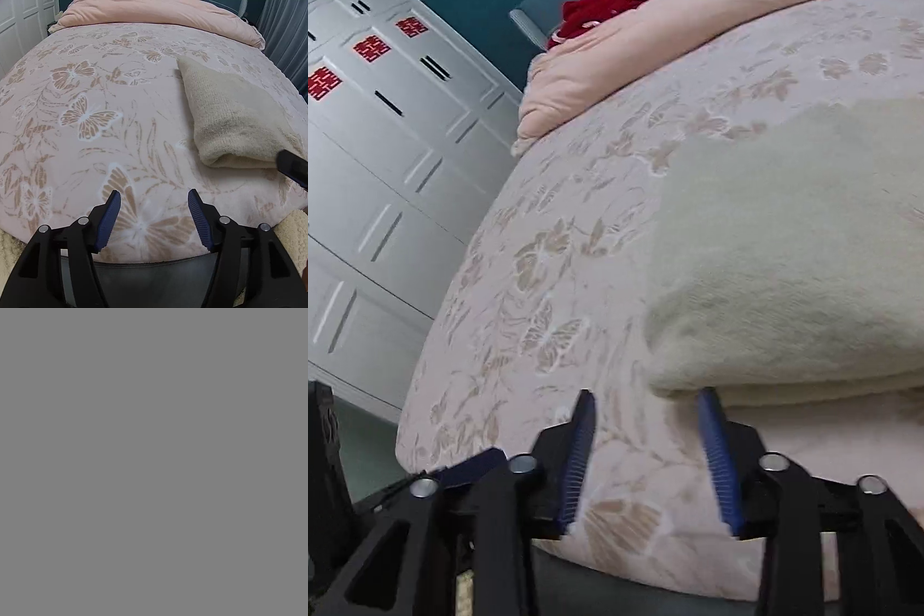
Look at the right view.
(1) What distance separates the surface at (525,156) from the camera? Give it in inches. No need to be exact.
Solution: approx. 41in
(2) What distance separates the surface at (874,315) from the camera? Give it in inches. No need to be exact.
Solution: approx. 5in
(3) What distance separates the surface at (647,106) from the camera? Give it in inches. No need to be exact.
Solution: approx. 24in
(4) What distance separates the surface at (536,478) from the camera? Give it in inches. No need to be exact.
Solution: approx. 3in
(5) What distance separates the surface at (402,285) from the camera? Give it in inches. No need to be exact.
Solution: approx. 47in
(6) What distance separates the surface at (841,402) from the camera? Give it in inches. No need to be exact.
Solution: approx. 6in
